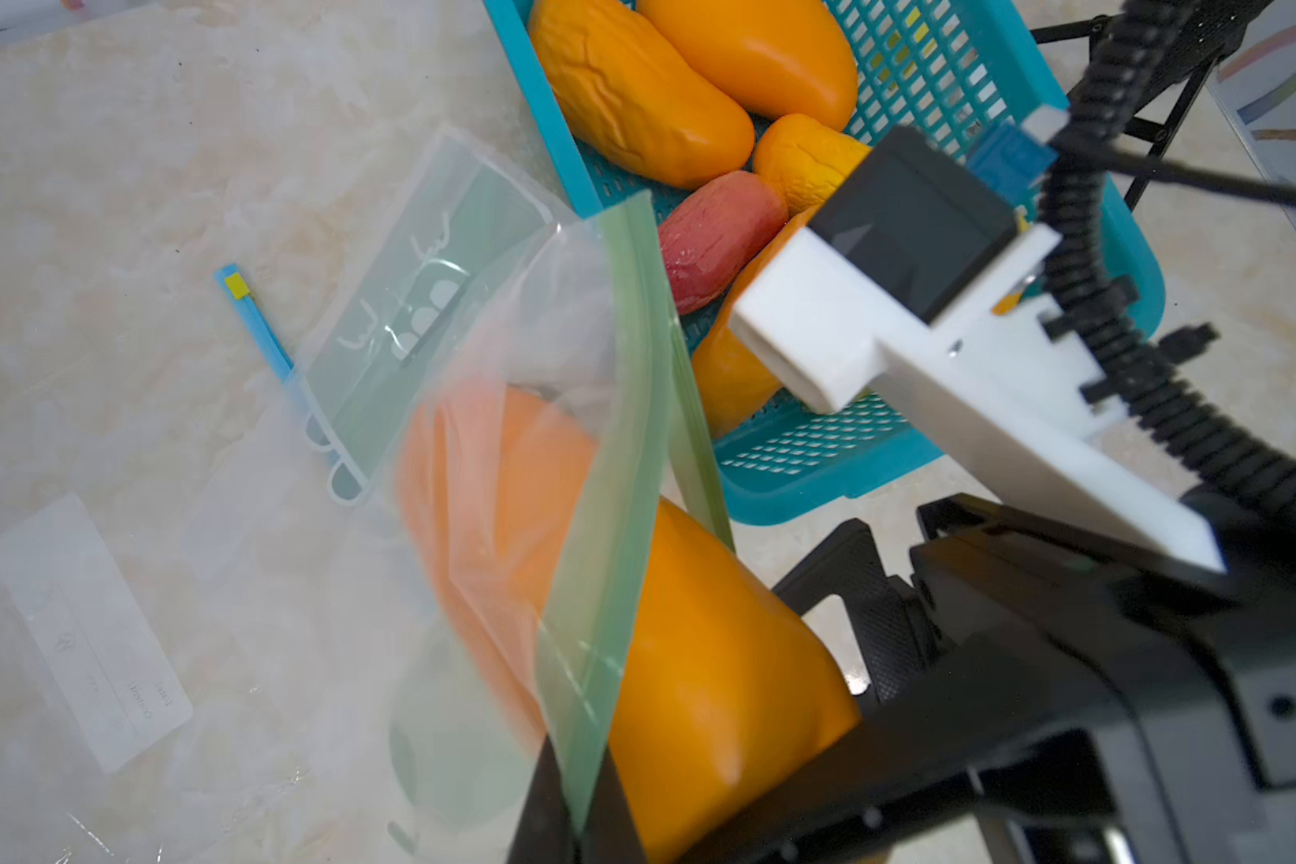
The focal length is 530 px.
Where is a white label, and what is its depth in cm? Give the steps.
Position in the image: (119, 684)
Opposite edges: (29, 517), (150, 745)
Apparent size = √((150 − 29)² + (745 − 517)²) = 258 px
True size ≈ 13.7 cm
Depth = focal length × true size / apparent size = 530 × 13.7 / 258 = 28.1 cm
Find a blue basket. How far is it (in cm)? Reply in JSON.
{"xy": [955, 70], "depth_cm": 29.6}
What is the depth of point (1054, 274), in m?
0.096
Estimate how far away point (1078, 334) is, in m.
0.095
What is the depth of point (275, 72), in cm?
34.7
